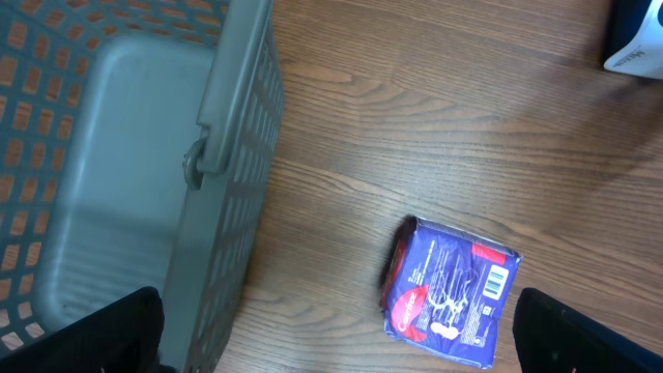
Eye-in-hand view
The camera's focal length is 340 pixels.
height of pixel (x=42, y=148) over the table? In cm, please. about 6.0 cm
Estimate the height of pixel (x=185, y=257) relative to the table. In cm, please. about 23.1 cm
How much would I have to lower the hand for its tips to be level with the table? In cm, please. about 31.6 cm
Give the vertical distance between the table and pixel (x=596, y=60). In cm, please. about 0.0 cm
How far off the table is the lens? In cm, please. about 41.2 cm
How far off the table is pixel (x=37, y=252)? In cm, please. about 3.3 cm
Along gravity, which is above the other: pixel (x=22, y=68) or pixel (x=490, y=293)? pixel (x=22, y=68)
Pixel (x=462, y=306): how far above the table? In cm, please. about 5.9 cm
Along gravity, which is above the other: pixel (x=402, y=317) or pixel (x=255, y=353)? pixel (x=402, y=317)
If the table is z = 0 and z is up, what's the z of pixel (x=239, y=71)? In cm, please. about 24.7 cm
